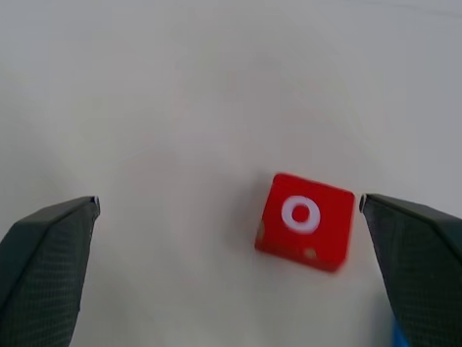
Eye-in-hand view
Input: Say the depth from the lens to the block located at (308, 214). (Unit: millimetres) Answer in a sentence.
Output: The block located at (308, 214) appears at a camera distance of 149 millimetres.
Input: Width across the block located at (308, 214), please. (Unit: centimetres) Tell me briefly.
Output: The block located at (308, 214) measures 3.3 centimetres across.
